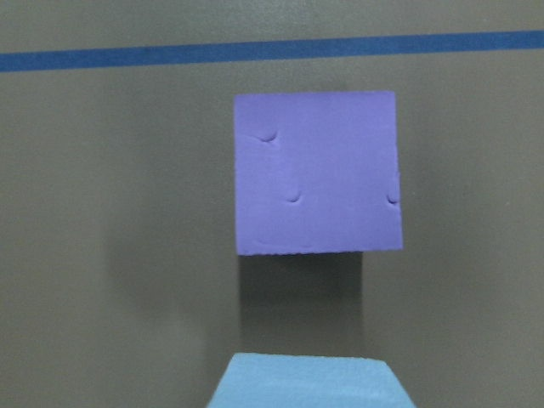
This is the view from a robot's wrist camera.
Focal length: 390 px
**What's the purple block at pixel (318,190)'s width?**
6.0 cm

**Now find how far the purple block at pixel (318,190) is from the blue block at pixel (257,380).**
6.7 cm

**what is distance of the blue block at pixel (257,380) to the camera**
12.5 cm

